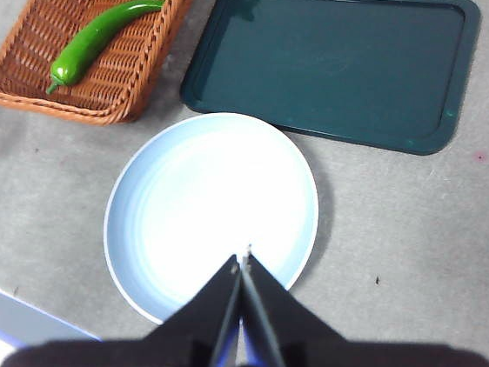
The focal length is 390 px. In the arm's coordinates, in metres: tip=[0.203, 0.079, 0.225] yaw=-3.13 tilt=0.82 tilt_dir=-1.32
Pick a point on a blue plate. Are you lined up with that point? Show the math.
Blue plate: at (209, 207)
Going straight down, the gripper lands at: (304, 331)
Offset right in the picture ≈ -0.084 m
Offset up in the picture ≈ 0.111 m
Picture right, in the arm's axes = (cos(yaw), sin(yaw)) = (cos(-3.13), sin(-3.13)) = (-1.000, -0.012)
Picture up, in the arm's axes = (-sin(yaw), cos(yaw)) = (0.012, -1.000)
Move = offset right * picture right + offset up * picture up = -0.084 * (-1.000, -0.012) + 0.111 * (0.012, -1.000) = (0.085, -0.110) m
Goal = tip + move = (0.203, 0.079) + (0.085, -0.110) = (0.288, -0.031) m
Distance to move = sqrt(0.085^2 + (-0.110)^2) = 0.139 m
Lined up (within 0.02 m)? 0.139 >= 0.02, so no
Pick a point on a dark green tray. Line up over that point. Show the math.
Dark green tray: at (331, 63)
Going straight down, the gripper lands at: (304, 331)
Offset right in the picture ≈ 0.041 m
Offset up in the picture ≈ 0.247 m
Picture right, in the arm's axes = (cos(yaw), sin(yaw)) = (cos(-3.13), sin(-3.13)) = (-1.000, -0.012)
Picture up, in the arm's axes = (-sin(yaw), cos(yaw)) = (0.012, -1.000)
Move = offset right * picture right + offset up * picture up = 0.041 * (-1.000, -0.012) + 0.247 * (0.012, -1.000) = (-0.038, -0.247) m
Goal = tip + move = (0.203, 0.079) + (-0.038, -0.247) = (0.165, -0.168) m
Distance to move = sqrt((-0.038)^2 + (-0.247)^2) = 0.250 m
Lined up before the move (within 0.02 m)? 0.250 >= 0.02, so no
